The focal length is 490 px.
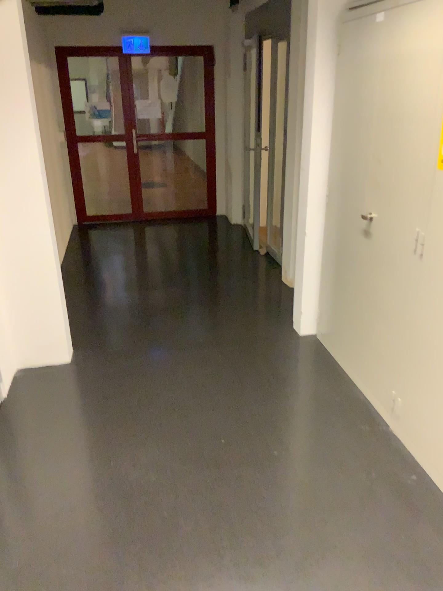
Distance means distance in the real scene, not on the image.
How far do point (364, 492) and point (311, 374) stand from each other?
918 mm

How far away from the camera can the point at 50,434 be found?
2.41 metres

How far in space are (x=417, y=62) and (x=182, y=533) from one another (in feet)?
6.66

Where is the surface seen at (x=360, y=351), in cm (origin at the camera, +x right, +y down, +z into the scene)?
(76, 34, 265)

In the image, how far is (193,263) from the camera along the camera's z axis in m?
4.79

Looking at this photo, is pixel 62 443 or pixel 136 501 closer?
pixel 136 501

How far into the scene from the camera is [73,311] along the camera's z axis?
3807 mm

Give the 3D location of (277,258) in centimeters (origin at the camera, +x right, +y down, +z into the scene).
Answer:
(56, -30, 489)

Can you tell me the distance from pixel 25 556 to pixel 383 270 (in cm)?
189

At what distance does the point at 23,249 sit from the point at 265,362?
1.57 meters

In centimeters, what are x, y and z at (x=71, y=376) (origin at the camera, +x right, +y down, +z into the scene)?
(-88, 52, 290)

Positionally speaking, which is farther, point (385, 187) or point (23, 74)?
point (23, 74)

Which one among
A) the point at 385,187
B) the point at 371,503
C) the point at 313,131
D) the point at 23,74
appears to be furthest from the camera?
the point at 313,131

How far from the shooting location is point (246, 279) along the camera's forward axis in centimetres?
439

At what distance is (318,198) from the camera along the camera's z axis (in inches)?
115

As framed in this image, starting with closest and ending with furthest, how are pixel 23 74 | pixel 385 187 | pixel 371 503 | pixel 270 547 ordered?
pixel 270 547 → pixel 371 503 → pixel 385 187 → pixel 23 74

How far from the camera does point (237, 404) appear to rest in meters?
2.62

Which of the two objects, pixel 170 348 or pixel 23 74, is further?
pixel 170 348

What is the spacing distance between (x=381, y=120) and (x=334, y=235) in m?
0.78

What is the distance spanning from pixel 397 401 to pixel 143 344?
168 centimetres

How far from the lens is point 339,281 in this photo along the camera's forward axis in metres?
2.85

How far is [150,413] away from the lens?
2.55 metres

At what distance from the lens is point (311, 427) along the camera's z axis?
2422 mm
